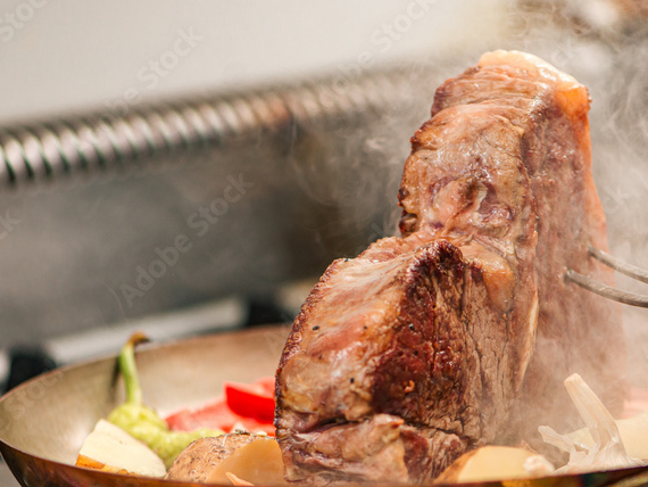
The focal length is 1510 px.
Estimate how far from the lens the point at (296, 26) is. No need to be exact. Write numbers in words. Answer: Eighty-five centimetres.
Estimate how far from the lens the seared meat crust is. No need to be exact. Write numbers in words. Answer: Forty-nine centimetres.
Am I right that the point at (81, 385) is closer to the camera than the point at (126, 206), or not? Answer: Yes.
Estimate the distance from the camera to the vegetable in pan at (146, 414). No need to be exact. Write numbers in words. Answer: Fifty-eight centimetres.
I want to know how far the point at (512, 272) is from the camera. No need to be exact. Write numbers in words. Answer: Fifty-one centimetres.
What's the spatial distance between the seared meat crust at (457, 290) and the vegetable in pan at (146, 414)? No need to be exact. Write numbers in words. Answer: Fifteen centimetres.
